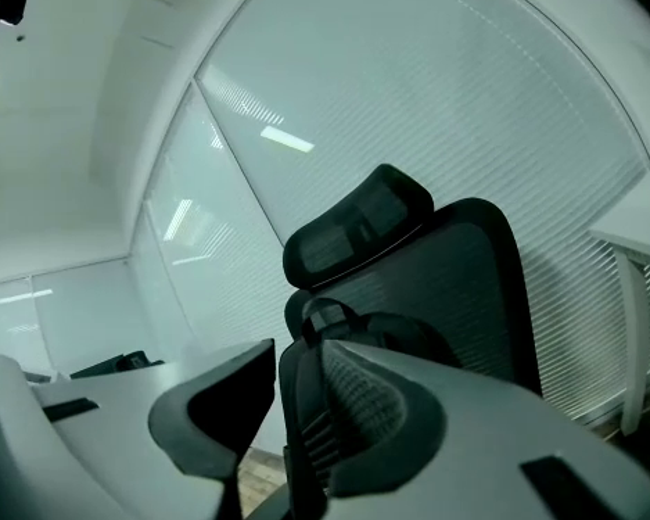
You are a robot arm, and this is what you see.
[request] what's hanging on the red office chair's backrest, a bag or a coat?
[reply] The office chair is black, not red, and it looks like a black bag on it.
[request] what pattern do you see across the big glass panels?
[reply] thin parallel lines, like closed blinds
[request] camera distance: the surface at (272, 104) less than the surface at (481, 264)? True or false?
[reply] False
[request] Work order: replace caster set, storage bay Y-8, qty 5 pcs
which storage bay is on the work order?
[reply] bay Y-8
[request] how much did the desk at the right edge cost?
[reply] Can't tell the desk's price from a photo.
